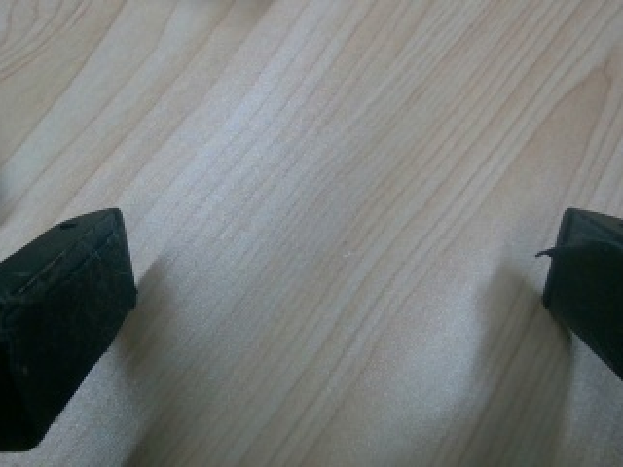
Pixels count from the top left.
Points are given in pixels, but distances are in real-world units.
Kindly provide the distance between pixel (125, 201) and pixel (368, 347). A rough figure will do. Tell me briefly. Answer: About 7 cm apart.
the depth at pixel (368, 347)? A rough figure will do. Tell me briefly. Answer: Looks like 9 cm.
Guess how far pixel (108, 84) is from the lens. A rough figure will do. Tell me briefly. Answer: That's 12 cm.
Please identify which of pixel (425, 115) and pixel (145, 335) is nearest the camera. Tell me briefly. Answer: Pixel (145, 335), I think.
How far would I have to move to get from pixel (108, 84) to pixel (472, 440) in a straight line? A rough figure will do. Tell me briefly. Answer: Straight line: 13 cm.
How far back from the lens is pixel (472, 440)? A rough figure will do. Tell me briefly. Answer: It's about 9 cm away.
